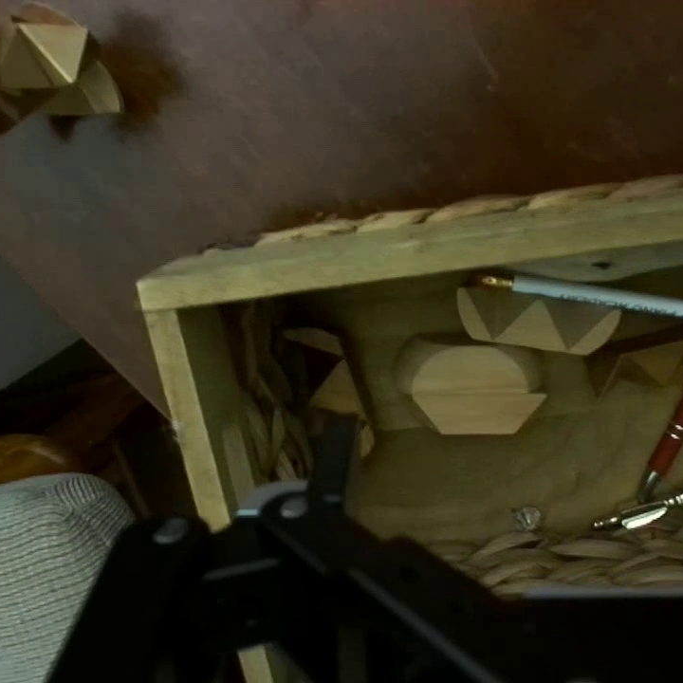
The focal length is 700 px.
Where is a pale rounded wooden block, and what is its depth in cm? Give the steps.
Location: (446, 366)
Edges: (395, 365), (539, 365)
Span in the image = 539 - 395 = 144 px
Physical span ≈ 6.9 cm
Depth = focal length × physical span / span in the image = 700 × 6.9 / 144 = 33.5 cm
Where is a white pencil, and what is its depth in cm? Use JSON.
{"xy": [669, 306], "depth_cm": 30.6}
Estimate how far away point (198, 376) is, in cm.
23.8
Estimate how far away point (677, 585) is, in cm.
31.6
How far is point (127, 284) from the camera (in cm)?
34.6
